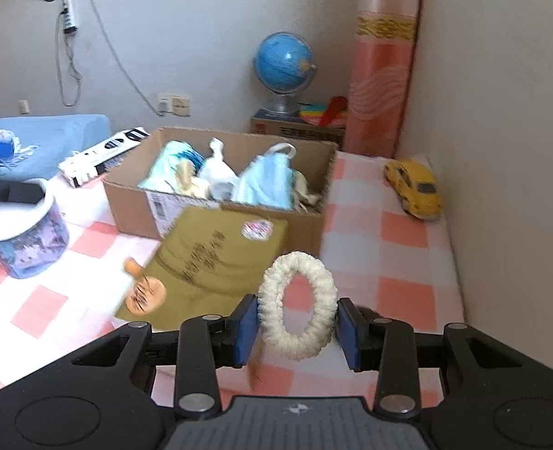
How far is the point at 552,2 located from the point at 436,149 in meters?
0.34

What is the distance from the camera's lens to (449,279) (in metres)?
0.31

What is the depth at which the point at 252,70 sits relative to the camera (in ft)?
4.09

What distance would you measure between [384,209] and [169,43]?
126.0 cm

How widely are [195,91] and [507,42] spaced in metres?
1.31

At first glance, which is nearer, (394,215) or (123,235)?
(123,235)

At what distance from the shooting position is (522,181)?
0.689 ft

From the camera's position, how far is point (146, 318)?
0.20 m

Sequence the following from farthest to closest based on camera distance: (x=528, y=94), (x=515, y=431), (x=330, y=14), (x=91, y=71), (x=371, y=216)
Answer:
(x=91, y=71) → (x=330, y=14) → (x=371, y=216) → (x=528, y=94) → (x=515, y=431)

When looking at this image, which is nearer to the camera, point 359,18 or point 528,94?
point 528,94

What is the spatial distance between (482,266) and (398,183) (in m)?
0.18

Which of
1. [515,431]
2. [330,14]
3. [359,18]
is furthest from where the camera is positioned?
[330,14]

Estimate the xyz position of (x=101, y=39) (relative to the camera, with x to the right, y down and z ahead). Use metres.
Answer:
(-0.828, -0.850, 1.264)

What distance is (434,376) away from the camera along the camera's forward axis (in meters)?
0.23

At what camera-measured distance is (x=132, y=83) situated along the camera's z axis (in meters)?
1.38

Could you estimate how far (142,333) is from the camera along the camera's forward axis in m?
0.09

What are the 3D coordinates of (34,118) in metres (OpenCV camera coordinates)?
(-0.841, -0.362, 0.918)

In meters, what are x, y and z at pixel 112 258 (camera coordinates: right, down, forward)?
(-0.173, 0.035, 0.330)

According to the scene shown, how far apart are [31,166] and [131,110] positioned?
0.87 m

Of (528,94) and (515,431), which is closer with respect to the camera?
(515,431)

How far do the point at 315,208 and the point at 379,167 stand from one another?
19.4 cm

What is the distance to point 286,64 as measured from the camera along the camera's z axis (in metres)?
1.02

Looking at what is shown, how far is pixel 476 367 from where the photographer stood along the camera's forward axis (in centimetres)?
6.2
